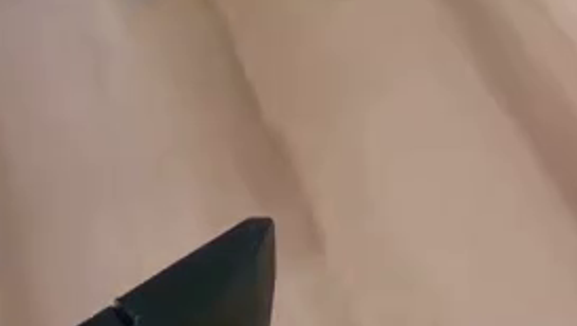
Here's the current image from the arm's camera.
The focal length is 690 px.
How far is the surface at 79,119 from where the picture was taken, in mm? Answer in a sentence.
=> The surface at 79,119 lies at roughly 365 millimetres from the camera.
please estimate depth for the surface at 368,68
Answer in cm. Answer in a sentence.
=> In this image, the depth of the surface at 368,68 is roughly 36.0 centimetres.
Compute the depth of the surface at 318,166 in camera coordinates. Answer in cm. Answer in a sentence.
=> In this image, the depth of the surface at 318,166 is roughly 33.5 centimetres.
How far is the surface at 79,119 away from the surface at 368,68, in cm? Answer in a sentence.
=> The distance from the surface at 79,119 to the surface at 368,68 is 15.1 centimetres.
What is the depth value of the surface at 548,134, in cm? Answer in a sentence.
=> Measured from the camera, the surface at 548,134 is 32.7 centimetres away.
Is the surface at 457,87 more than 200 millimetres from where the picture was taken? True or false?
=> true
